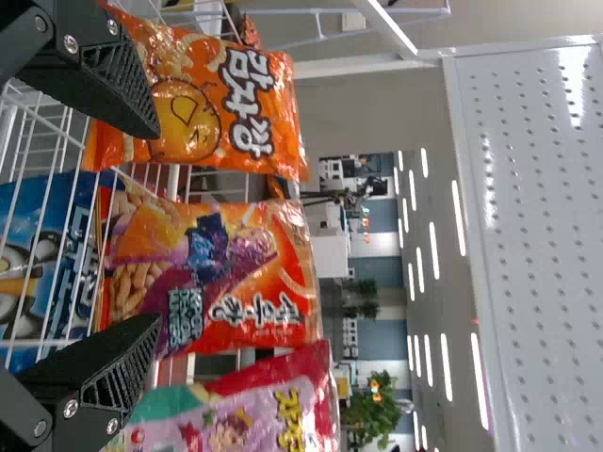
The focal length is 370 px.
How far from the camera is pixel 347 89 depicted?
1.85 meters

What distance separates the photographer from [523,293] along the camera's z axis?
36.3cm

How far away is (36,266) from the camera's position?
0.37m

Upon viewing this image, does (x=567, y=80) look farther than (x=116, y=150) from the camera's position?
Yes

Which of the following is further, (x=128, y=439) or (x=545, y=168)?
(x=545, y=168)

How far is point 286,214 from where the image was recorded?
0.42m

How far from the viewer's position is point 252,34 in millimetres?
1363

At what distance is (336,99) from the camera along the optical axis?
1.91 metres

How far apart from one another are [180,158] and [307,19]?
1715 mm

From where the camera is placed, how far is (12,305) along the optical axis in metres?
0.35

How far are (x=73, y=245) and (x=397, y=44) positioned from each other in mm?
425

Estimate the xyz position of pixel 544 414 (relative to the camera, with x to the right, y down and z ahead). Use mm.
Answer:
(214, 172, 331)

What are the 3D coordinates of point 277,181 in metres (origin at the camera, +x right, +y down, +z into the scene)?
(-0.118, -0.179, 1.559)

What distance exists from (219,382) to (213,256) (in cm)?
11.4

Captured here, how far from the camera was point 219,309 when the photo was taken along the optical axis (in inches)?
13.29

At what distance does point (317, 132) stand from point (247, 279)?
6.217 feet

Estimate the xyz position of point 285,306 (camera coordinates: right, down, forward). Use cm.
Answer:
(-2.0, 8.2, 36.7)

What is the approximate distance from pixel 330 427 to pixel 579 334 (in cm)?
25.2

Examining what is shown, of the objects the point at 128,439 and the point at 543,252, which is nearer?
the point at 128,439

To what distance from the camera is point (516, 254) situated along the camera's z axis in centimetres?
37.5

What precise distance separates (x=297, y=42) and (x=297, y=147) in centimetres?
155.3
